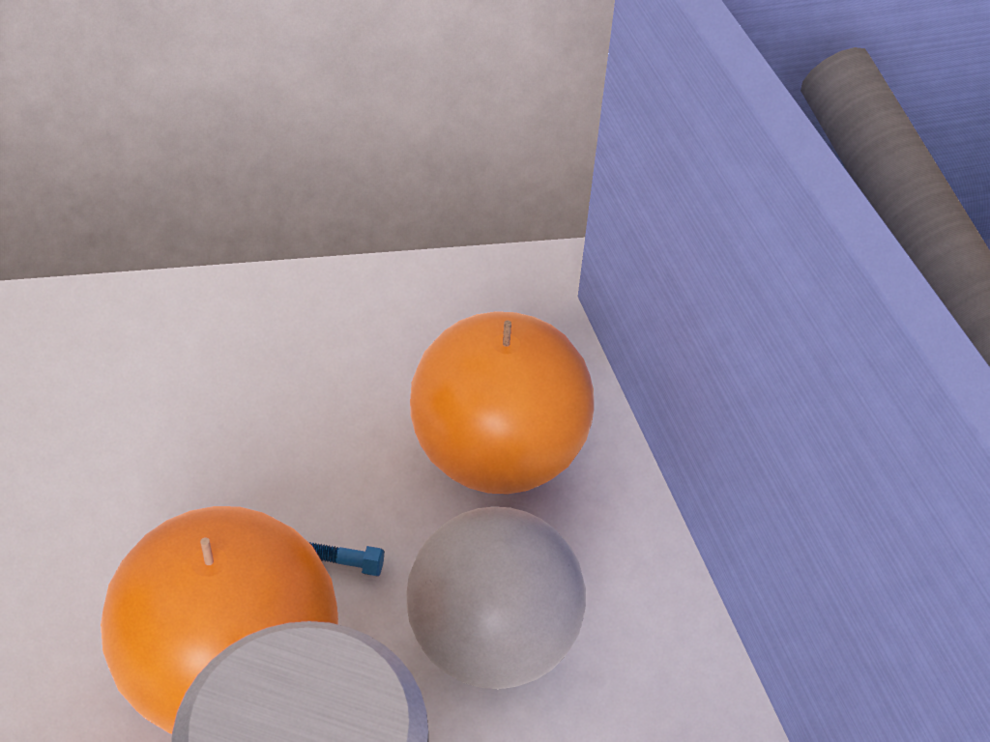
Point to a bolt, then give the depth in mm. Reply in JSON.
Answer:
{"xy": [353, 557], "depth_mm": 451}

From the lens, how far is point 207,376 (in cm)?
51.3

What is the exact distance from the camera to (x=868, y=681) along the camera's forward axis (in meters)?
0.358

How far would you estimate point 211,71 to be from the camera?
2.465ft

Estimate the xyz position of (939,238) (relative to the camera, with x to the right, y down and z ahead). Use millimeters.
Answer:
(136, -41, 404)

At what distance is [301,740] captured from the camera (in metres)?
0.269

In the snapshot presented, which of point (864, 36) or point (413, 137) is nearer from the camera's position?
point (864, 36)

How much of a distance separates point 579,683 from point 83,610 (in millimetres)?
167

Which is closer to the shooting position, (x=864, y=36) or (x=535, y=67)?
(x=864, y=36)

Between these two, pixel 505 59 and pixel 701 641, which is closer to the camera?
pixel 701 641

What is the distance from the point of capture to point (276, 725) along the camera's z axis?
0.271 meters

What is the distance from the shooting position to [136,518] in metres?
0.466

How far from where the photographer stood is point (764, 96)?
36.5 centimetres

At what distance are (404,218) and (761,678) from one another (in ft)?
1.609

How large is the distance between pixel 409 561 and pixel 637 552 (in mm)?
80

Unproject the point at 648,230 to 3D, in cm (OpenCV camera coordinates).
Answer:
(5.3, -4.9, 45.7)

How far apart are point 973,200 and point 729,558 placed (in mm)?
220

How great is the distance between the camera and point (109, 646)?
0.382m
